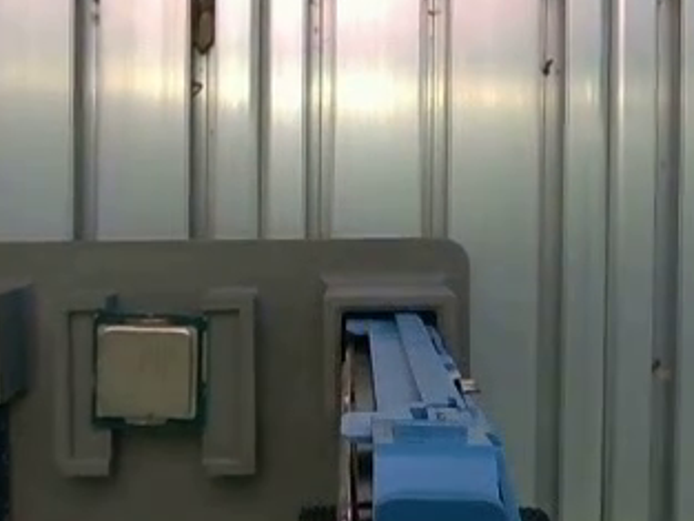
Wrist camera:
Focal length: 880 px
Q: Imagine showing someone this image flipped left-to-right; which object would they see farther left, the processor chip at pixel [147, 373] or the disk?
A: the disk
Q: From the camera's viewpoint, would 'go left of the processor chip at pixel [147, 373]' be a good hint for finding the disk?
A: no
